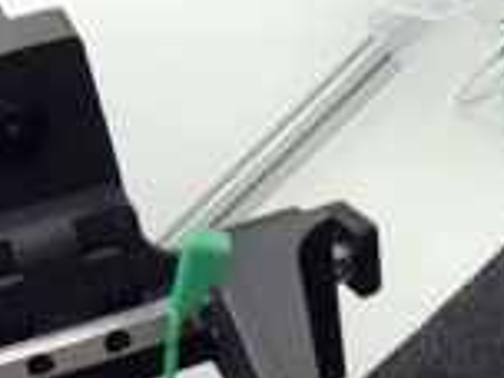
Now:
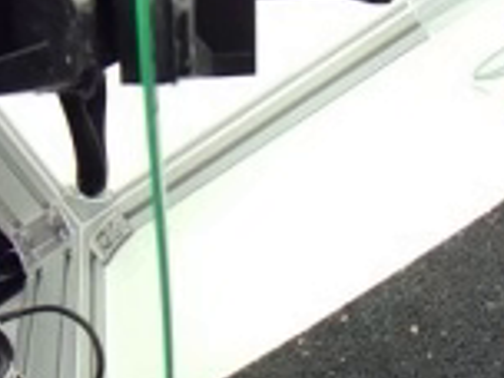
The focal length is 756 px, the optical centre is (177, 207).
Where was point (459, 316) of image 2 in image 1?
[484, 374]
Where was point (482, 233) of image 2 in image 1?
[494, 279]
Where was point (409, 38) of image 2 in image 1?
[383, 71]
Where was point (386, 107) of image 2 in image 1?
[375, 146]
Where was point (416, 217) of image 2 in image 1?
[424, 266]
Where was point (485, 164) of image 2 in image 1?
[486, 198]
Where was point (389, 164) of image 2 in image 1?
[388, 209]
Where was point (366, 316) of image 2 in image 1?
out of view
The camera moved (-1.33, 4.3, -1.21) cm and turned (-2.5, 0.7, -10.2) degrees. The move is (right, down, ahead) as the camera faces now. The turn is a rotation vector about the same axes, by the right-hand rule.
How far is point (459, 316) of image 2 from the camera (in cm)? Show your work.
Same point in image 1: (484, 374)
Lens distortion: too large to triangulate
Depth ≈ 41.9 cm
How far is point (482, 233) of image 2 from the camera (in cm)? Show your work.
Same point in image 1: (494, 279)
Lens distortion: too large to triangulate
Depth ≈ 46.2 cm
